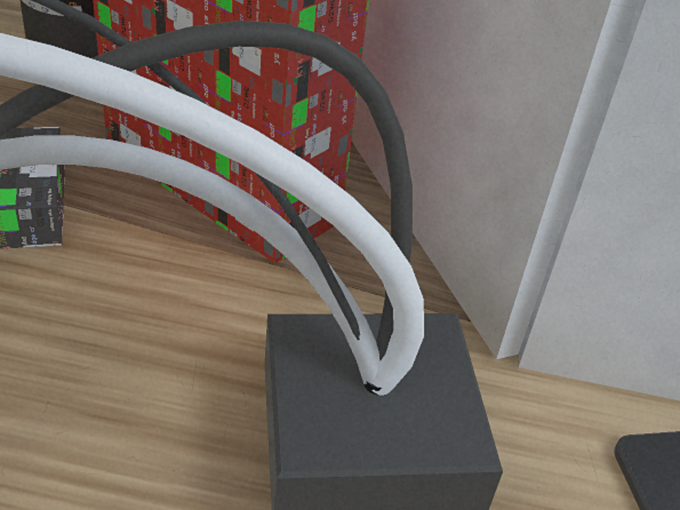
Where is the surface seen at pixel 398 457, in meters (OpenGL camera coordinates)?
(0.025, -0.088, -0.373)

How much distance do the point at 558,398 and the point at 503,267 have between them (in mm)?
79

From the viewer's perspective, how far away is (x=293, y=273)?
1.700ft

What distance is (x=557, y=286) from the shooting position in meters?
0.436

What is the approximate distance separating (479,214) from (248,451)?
17.5 centimetres

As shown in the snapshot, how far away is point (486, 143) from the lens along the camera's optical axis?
448 mm

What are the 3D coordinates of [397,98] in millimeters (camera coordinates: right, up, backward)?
(36, 98, -542)

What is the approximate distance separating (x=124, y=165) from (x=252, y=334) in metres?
0.157

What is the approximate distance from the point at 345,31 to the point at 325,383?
0.188 m

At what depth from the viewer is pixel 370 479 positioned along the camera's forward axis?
1.211 ft

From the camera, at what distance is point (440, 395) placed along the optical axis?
1.321 ft

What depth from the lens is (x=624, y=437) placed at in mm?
437

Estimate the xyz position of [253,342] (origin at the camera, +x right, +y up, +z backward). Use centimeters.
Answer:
(-4.8, -4.8, -47.3)

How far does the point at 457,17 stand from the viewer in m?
0.455

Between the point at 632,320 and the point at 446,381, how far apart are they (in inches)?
4.23

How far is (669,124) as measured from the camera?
36.9 centimetres

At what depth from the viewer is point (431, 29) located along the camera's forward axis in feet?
1.589
